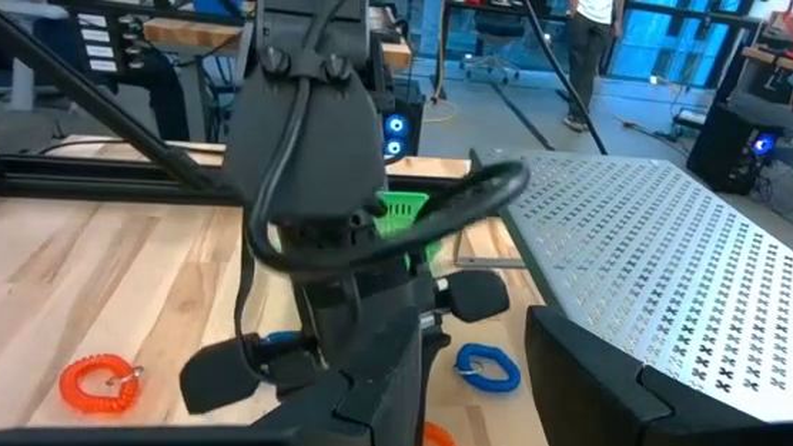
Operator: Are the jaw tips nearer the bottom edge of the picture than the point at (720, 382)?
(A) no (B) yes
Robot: (A)
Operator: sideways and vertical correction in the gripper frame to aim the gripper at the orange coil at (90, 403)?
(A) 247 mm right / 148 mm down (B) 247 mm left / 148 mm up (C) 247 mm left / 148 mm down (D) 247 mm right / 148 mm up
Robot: (C)
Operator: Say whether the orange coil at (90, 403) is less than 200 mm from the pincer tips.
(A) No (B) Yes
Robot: (A)
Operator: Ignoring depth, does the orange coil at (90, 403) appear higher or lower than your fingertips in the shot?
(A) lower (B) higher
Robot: (A)
